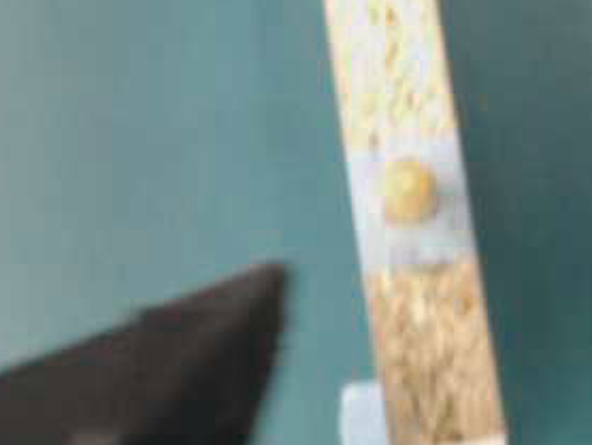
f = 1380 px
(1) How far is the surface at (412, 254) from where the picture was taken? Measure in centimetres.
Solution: It's roughly 17.5cm from the lens.
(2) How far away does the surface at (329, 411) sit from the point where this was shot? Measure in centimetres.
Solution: I'd say 22.8cm.
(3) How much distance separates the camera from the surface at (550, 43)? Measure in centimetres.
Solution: Estimated at 24.3cm.
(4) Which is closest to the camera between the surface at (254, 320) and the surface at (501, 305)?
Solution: Going with the surface at (254, 320).
